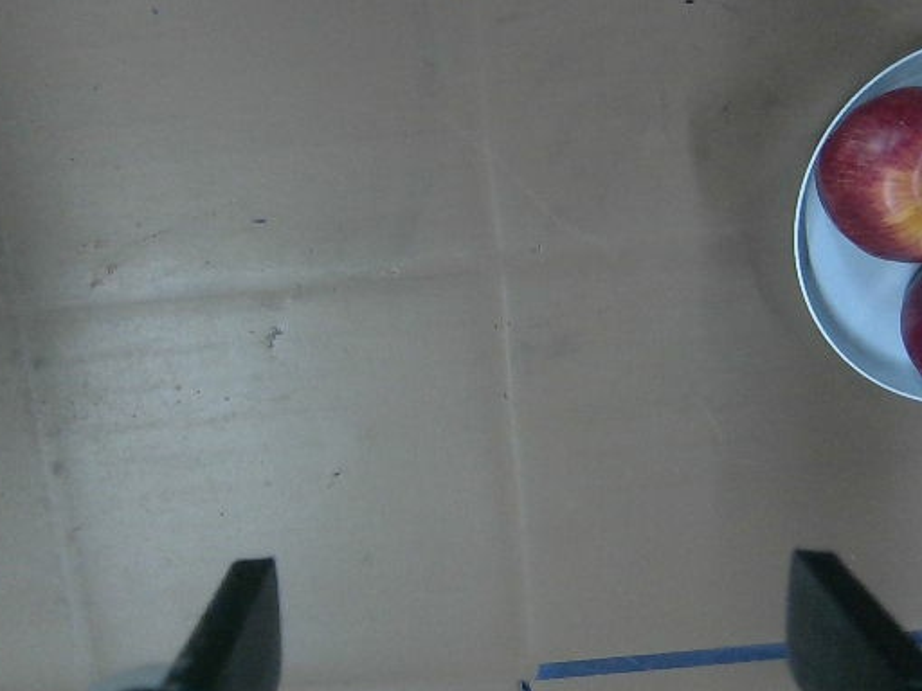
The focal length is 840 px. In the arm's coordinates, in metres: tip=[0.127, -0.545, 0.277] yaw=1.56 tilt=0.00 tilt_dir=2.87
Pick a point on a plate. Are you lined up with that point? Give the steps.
Plate: at (852, 290)
Going straight down, the gripper lands at: (490, 327)
Offset right in the image ≈ 0.182 m
Offset up in the image ≈ 0.016 m
Image right, in the arm's axes = (cos(yaw), sin(yaw)) = (cos(1.56), sin(1.56)) = (0.011, 1.000)
Image up, in the arm's axes = (-sin(yaw), cos(yaw)) = (-1.000, 0.011)
Move = offset right × image right + offset up × image up = 0.182 × (0.011, 1.000) + 0.016 × (-1.000, 0.011) = (-0.014, 0.182) m
New position = tip + move = (0.127, -0.545) + (-0.014, 0.182) = (0.113, -0.363) m
Length of the move = √((-0.014)² + 0.182²) = 0.183 m
Lined up (within 0.02 m)? 0.183 ≥ 0.02, so no
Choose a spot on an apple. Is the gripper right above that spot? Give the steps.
Apple: at (917, 166)
Going straight down, the gripper lands at: (490, 327)
Offset right in the image ≈ 0.178 m
Offset up in the image ≈ 0.077 m
Image right, in the arm's axes = (cos(yaw), sin(yaw)) = (cos(1.56), sin(1.56)) = (0.011, 1.000)
Image up, in the arm's axes = (-sin(yaw), cos(yaw)) = (-1.000, 0.011)
Move = offset right × image right + offset up × image up = 0.178 × (0.011, 1.000) + 0.077 × (-1.000, 0.011) = (-0.075, 0.179) m
New position = tip + move = (0.127, -0.545) + (-0.075, 0.179) = (0.052, -0.366) m
Length of the move = √((-0.075)² + 0.179²) = 0.194 m
Lined up (within 0.02 m)? 0.194 ≥ 0.02, so no
